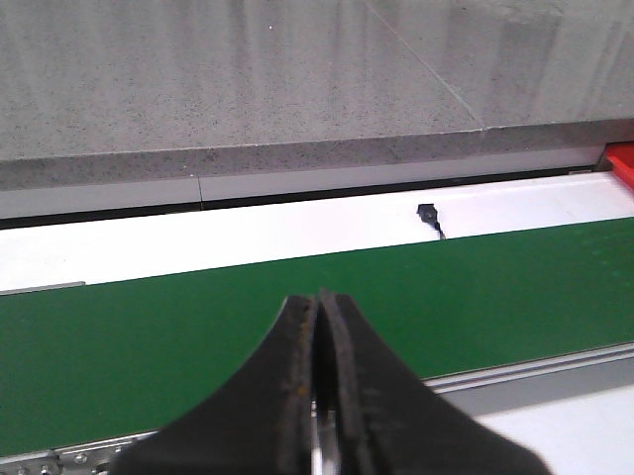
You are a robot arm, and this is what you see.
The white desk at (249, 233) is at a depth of 60 centimetres.
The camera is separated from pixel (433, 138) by 63 centimetres.
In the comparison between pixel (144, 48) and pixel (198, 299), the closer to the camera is pixel (198, 299).
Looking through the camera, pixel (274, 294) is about 43 centimetres away.
